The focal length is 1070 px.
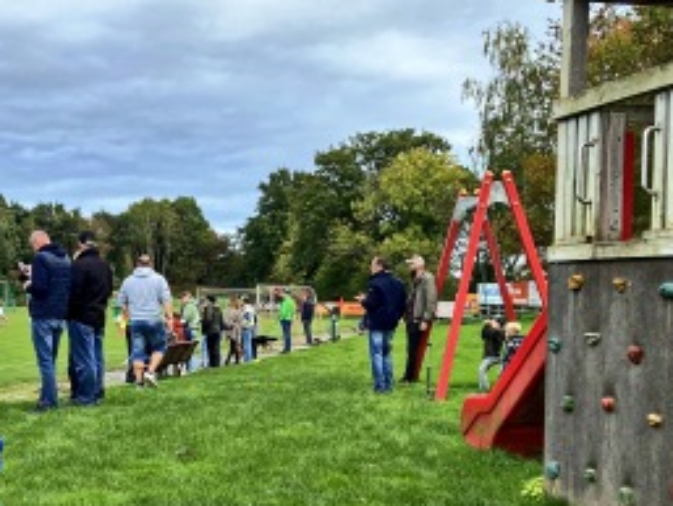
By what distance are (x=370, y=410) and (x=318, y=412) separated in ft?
2.28

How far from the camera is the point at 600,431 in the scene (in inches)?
274

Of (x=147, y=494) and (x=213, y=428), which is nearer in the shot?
(x=147, y=494)

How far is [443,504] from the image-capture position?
7.11 metres

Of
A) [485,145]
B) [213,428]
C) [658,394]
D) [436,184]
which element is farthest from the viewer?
[436,184]

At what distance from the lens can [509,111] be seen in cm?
5428

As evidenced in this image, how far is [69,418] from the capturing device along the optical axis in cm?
1081

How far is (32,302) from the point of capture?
1201 cm

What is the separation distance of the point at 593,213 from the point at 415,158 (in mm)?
67238

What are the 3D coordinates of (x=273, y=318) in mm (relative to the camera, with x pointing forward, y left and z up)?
(55793, 3310, -3446)

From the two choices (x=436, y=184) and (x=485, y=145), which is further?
(x=436, y=184)

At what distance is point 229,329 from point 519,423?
15428mm

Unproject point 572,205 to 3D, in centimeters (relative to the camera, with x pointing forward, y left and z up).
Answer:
(762, -160, 31)

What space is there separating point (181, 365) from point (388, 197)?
59.9m

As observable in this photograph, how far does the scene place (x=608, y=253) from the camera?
23.2ft

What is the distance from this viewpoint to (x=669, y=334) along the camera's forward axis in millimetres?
6358

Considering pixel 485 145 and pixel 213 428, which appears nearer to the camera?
pixel 213 428

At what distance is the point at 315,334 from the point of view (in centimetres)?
3911

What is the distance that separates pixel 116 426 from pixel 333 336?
1008 inches

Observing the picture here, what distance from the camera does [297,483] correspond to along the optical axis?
768cm

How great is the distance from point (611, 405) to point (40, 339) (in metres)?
7.10

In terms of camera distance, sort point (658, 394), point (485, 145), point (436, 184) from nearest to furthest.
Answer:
point (658, 394), point (485, 145), point (436, 184)

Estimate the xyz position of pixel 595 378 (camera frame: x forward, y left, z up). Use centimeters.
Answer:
(711, -167, -83)
